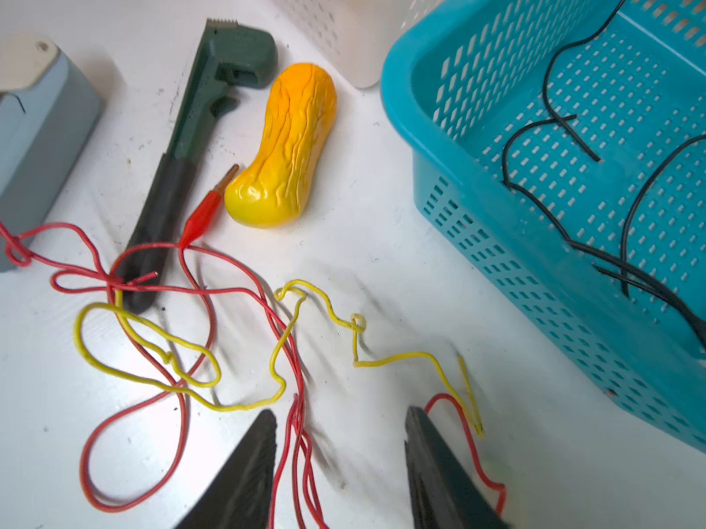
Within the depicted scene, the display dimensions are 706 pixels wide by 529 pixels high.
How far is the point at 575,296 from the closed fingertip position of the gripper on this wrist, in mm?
91

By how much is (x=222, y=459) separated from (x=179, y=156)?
0.653 feet

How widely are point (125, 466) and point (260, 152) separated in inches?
7.53

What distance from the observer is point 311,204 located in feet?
0.72

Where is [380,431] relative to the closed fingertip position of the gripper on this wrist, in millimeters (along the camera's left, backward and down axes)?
(-21, -91, 48)

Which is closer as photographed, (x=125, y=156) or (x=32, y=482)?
(x=32, y=482)

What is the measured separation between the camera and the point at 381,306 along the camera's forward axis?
205 millimetres

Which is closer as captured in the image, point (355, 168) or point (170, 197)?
point (170, 197)

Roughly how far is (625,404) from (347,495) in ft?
0.57

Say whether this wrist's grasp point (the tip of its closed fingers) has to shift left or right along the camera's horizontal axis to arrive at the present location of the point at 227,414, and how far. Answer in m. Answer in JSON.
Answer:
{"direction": "left", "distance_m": 0.073}

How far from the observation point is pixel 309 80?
192 mm

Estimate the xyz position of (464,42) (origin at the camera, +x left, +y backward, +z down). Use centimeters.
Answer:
(-5.4, -14.5, -10.3)

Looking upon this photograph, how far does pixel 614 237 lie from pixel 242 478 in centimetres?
28.1

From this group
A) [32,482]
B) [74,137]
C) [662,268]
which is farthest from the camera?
[662,268]

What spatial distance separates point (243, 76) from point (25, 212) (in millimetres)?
173

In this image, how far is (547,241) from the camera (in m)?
0.11

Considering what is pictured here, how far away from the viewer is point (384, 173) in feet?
0.75

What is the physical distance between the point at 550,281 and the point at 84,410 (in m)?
0.25

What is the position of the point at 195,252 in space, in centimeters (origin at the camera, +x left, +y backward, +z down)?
(11.0, -20.3, -0.8)

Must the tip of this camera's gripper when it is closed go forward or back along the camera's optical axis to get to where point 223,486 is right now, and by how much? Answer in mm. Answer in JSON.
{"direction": "back", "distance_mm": 29}

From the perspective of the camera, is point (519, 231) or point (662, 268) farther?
point (662, 268)

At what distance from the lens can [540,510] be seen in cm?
18.4

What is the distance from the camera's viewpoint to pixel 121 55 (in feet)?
0.78

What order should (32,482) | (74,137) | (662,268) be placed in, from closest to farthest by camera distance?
(32,482) → (74,137) → (662,268)

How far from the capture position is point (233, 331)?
19.3 centimetres

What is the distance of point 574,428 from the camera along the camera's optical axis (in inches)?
7.74

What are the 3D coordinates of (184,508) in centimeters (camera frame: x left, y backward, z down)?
(3.4, -5.9, 4.5)
